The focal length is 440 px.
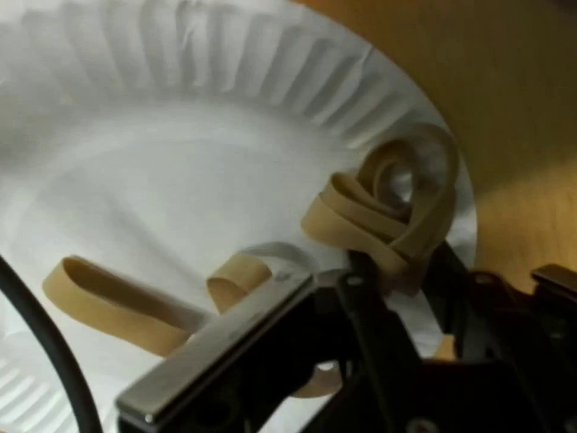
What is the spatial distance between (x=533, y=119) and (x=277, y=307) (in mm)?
109

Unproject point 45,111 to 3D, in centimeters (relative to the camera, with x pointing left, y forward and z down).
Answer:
(7.5, 14.3, -3.3)

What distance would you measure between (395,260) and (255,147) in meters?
0.060

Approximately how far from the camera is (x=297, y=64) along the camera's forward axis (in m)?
0.132

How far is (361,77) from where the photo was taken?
0.439 ft

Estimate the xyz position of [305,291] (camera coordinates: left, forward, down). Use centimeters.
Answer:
(-0.5, 12.2, 2.1)

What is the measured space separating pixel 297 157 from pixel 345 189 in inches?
0.81

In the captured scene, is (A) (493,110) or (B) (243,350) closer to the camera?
(B) (243,350)

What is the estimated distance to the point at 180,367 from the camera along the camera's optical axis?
9.3 centimetres

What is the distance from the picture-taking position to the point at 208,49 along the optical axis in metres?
0.129

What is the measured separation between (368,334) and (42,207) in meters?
0.128

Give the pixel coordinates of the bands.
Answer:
(350, 231)

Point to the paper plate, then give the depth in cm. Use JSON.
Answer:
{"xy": [175, 180], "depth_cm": 15.8}

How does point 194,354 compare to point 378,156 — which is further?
point 378,156

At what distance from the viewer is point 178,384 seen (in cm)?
8.8

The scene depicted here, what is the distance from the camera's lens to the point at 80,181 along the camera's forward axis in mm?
159

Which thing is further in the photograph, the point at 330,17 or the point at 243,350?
the point at 330,17

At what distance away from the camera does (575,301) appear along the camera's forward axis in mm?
109

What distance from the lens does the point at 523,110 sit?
0.476 ft
